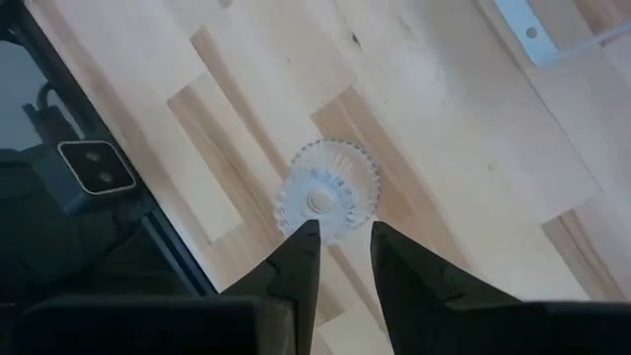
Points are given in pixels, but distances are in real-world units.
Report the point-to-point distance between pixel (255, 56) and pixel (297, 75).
0.034 m
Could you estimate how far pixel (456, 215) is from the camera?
0.211 m
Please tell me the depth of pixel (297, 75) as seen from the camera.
0.224 m
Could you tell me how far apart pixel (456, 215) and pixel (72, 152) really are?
0.264 m
